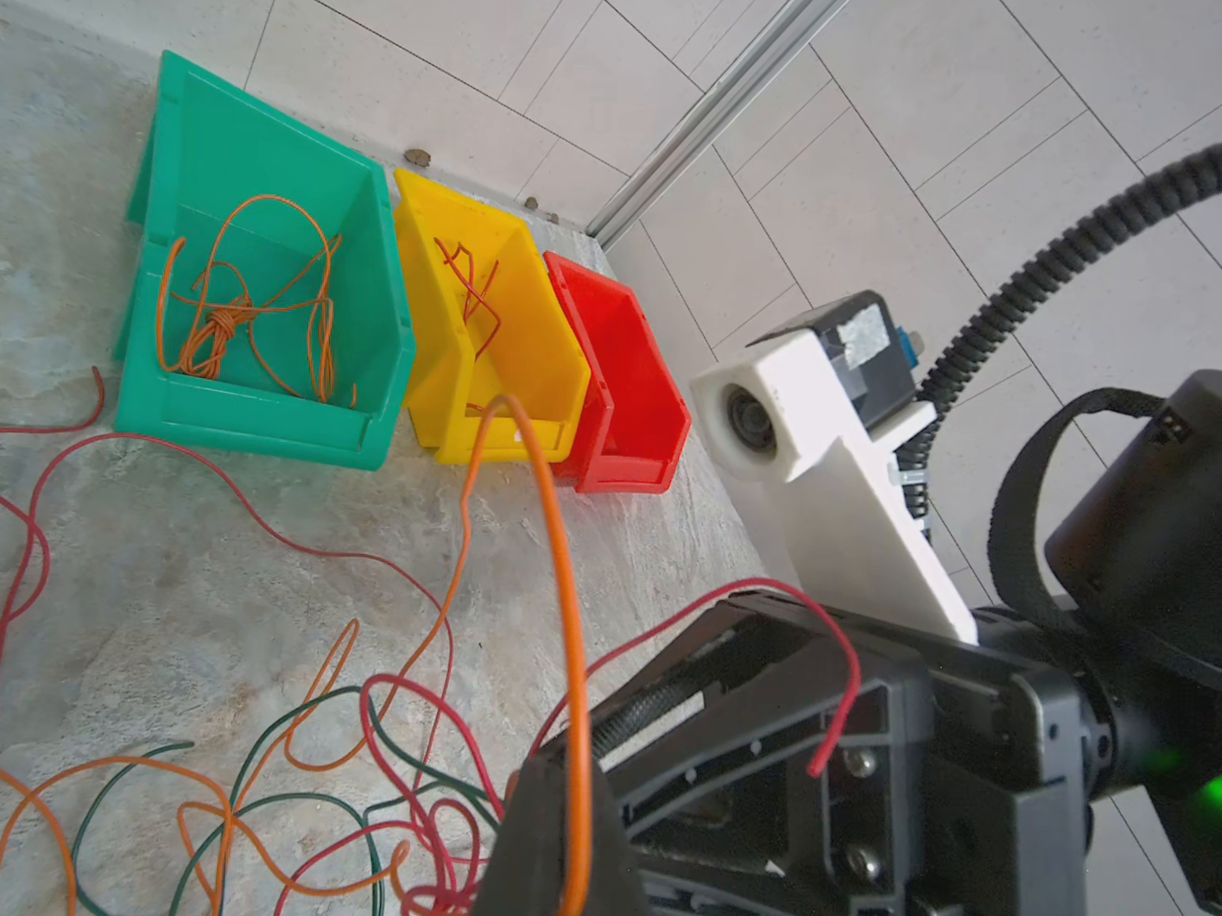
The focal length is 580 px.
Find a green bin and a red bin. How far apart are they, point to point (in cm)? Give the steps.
Green bin: pixel (230, 148), depth ≈ 32.2 cm
Red bin: pixel (632, 425), depth ≈ 52.2 cm
Offset in the image plane ≈ 28.1 cm
Depth offset = 52.2 − 32.2 = 20.0 cm
Straight-line distance = √(offset in the image plane² + depth offset²) = √(28.1² + 20.0²) = 34.5 cm
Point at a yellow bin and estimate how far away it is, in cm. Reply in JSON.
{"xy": [517, 346], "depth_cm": 45.0}
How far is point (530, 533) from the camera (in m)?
0.41
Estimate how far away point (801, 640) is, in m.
0.14
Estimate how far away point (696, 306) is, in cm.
72.2
